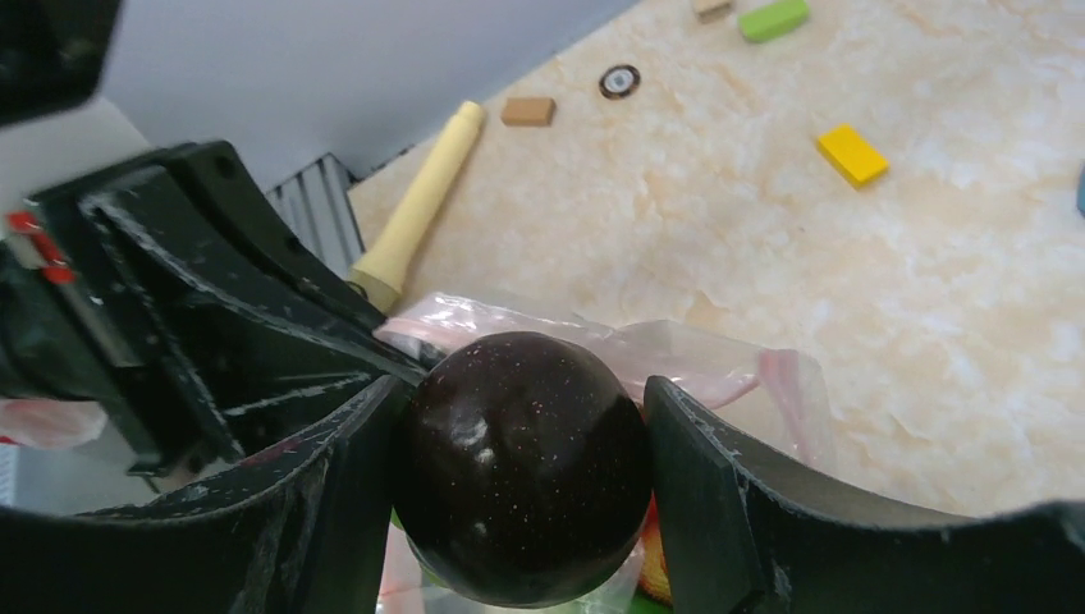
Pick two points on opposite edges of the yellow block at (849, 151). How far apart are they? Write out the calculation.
Real size ≈ 5.1 cm
Opposite edges: (829, 132), (876, 178)
Size in the image = √((876 - 829)² + (178 - 132)²) = 66 px
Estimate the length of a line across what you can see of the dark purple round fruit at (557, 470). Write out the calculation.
Real size ≈ 5.5 cm
Opposite edges: (397, 470), (650, 470)
Size in the image = 650 - 397 = 253 px
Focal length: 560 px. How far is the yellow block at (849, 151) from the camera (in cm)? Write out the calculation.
Distance from the camera = focal length · real size / size in the image = 560 · 5.1 / 66 = 43.3 cm
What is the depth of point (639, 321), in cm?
43.0
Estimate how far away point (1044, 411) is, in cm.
32.4
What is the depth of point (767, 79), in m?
0.47
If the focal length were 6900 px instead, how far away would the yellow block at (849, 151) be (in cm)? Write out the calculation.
Distance from the camera = focal length · real size / size in the image = 6900 · 5.1 / 66 = 533.2 cm
